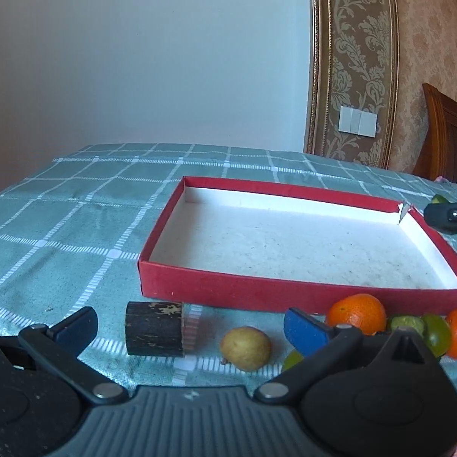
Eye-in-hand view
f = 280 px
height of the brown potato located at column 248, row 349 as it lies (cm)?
2.5cm
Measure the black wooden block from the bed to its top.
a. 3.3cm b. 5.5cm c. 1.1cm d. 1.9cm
a. 3.3cm
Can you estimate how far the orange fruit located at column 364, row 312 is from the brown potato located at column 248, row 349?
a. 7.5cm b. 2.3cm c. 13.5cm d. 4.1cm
a. 7.5cm
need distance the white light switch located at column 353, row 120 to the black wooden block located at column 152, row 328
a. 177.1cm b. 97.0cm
b. 97.0cm
